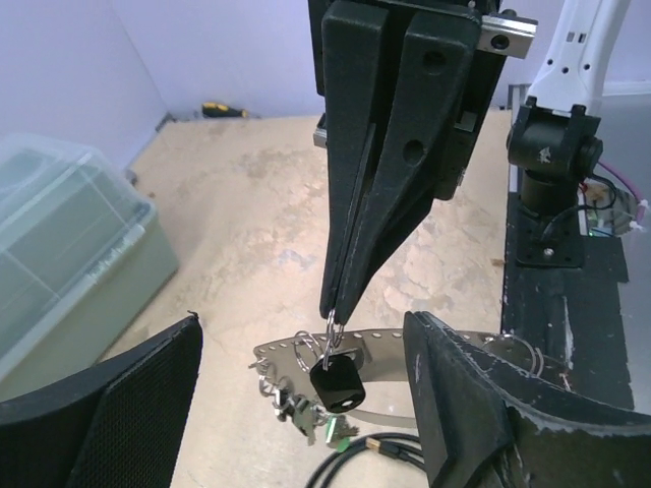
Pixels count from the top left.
Prompt: am i right that the point at column 426, row 436 is further from camera than the point at column 258, row 399
A: Yes B: No
Response: B

Prompt: For this photo, is the point at column 71, row 189 or the point at column 223, row 88 closer to the camera?
A: the point at column 223, row 88 B: the point at column 71, row 189
Response: B

Prompt: When you look at this picture and think about how far things are from the camera, which would you say is nearer, the point at column 535, row 143 or the point at column 321, row 191?
A: the point at column 321, row 191 B: the point at column 535, row 143
Response: B

